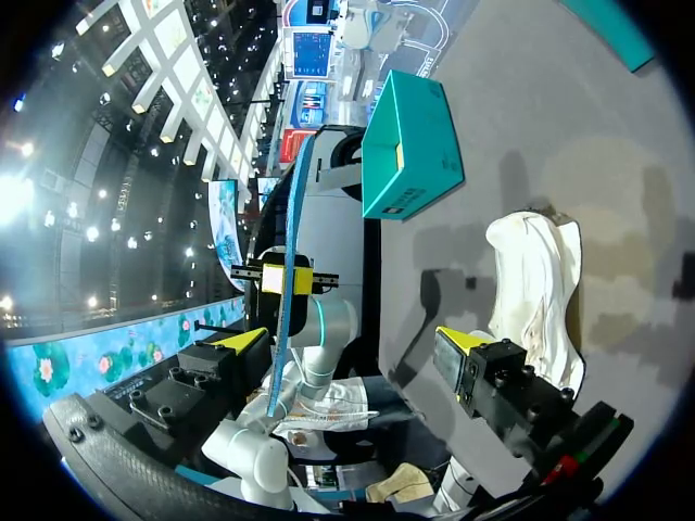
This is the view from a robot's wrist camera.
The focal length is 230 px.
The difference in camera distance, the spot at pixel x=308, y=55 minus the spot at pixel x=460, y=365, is 4825 millimetres.
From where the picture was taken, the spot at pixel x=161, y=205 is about 4257 millimetres away.
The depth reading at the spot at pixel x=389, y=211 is 664 millimetres.
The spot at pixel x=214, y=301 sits 6258 millimetres from the camera.
